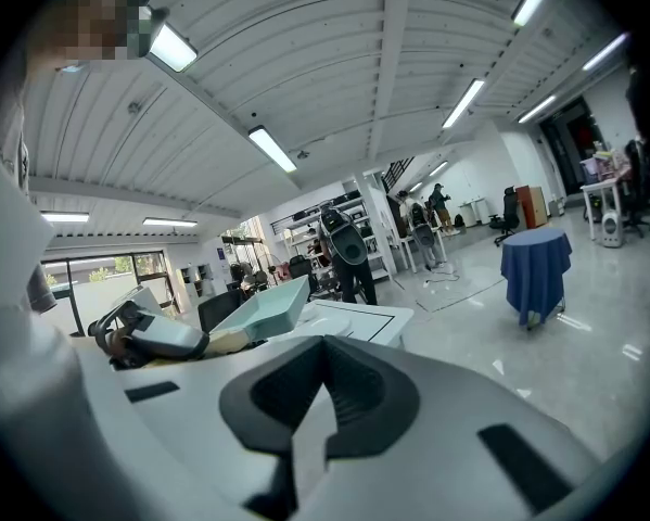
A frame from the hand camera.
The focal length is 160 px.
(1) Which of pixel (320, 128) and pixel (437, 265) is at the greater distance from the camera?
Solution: pixel (437, 265)
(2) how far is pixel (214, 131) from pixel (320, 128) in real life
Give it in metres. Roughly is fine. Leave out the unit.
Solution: 1.6
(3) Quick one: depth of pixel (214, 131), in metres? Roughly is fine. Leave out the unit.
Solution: 1.5
